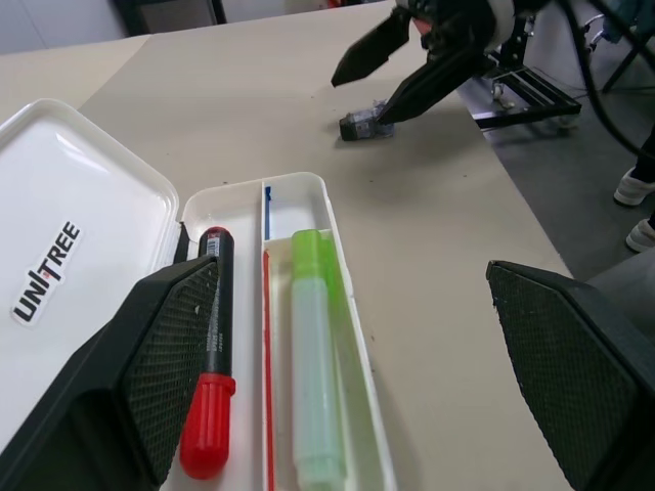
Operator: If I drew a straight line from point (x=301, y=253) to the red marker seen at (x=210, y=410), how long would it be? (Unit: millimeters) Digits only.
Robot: 84
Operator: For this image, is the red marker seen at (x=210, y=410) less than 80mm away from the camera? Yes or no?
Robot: no
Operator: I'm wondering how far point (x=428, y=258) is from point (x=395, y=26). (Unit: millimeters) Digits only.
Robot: 189
